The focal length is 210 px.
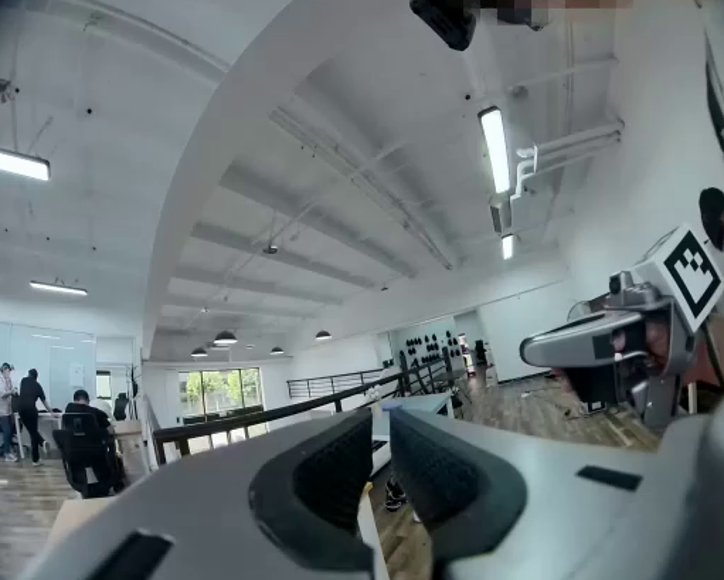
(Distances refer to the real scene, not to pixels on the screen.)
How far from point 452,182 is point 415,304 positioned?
3.898 meters

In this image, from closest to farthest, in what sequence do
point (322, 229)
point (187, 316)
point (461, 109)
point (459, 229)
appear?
point (461, 109) < point (322, 229) < point (459, 229) < point (187, 316)

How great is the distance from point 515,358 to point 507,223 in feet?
11.665

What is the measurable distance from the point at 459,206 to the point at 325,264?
334.2 centimetres

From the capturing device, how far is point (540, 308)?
4277 millimetres

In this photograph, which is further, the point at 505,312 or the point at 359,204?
the point at 505,312

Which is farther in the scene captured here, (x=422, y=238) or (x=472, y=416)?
(x=422, y=238)

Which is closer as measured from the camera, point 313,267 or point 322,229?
point 322,229

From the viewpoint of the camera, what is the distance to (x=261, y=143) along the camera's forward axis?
209.9 centimetres

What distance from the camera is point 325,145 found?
197.1 cm

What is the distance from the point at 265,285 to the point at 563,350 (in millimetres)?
6144

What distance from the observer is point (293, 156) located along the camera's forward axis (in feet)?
7.722

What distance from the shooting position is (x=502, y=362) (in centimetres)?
456.7

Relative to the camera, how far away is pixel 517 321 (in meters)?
4.560

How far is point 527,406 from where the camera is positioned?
259.4 cm

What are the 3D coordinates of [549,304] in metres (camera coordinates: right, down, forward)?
(4.592, 0.299, 4.168)

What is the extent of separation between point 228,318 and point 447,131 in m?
7.560

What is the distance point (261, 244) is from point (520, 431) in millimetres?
5252

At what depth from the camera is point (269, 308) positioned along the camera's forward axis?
22.536 ft

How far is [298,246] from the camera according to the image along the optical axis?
4.376m

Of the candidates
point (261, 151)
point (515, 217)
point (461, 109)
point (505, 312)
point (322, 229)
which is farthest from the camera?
point (505, 312)

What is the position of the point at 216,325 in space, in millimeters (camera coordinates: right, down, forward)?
(-4835, 1115, 6339)

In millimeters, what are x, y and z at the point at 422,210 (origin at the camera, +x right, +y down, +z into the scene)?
(1010, -1350, 3411)
